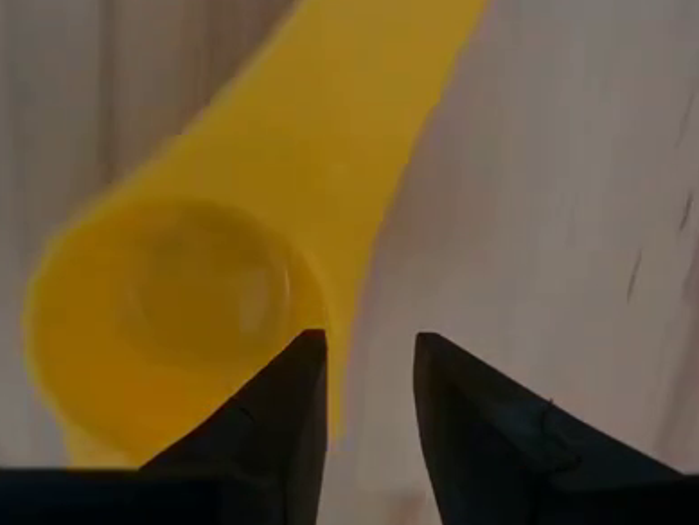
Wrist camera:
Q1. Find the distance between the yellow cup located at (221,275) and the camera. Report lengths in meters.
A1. about 0.142 meters

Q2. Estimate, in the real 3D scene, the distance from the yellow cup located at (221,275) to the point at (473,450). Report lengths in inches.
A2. about 3.2 inches

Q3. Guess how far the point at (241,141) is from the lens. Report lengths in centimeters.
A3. about 13.3 centimeters

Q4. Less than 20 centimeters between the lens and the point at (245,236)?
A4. yes

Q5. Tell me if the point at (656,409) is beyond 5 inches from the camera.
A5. yes

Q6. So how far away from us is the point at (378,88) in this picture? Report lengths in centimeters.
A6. about 13.4 centimeters

